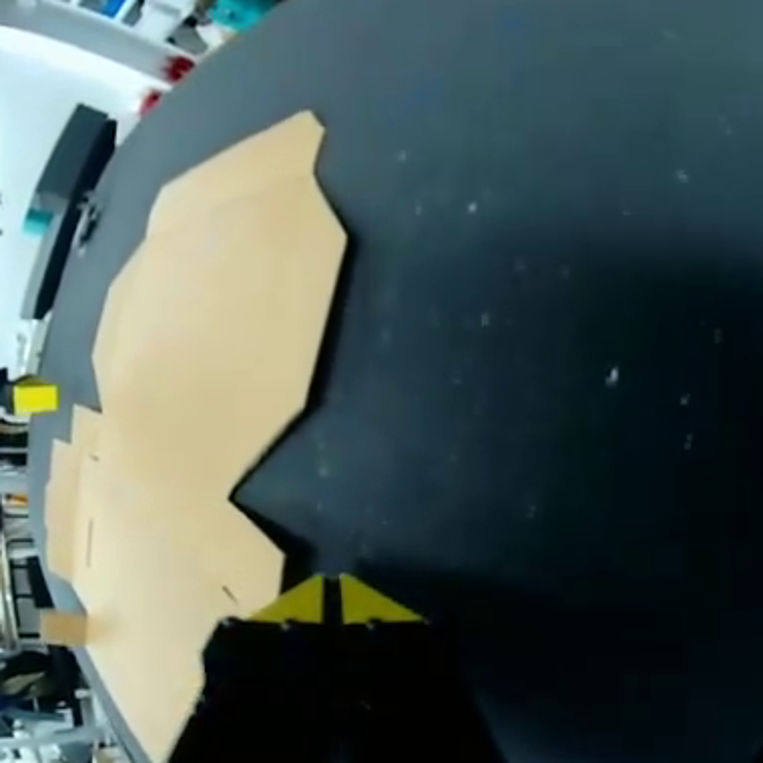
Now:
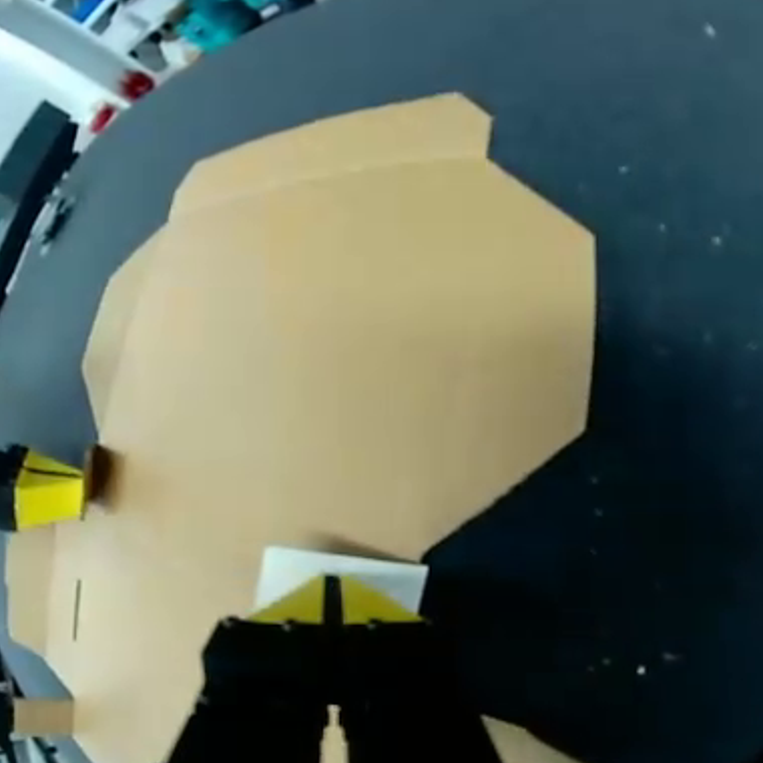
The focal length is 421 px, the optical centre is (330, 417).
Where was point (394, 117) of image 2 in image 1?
[269, 141]
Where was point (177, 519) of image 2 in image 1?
[135, 465]
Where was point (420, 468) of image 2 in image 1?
[233, 428]
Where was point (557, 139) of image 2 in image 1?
[364, 140]
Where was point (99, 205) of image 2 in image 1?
[117, 212]
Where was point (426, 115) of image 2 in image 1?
[287, 136]
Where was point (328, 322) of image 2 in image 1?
[205, 323]
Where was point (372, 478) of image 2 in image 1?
[213, 435]
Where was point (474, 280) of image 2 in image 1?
[276, 285]
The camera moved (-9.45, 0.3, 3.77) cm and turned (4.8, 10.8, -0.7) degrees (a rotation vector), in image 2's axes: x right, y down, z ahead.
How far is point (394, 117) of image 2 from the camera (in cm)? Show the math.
Match in image 1: (269, 141)
Lens distortion: too large to triangulate
Depth by eye ≈ 15.1 cm
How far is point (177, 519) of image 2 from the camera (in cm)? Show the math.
Match in image 1: (135, 465)
Lens distortion: too large to triangulate
Depth by eye ≈ 16.6 cm
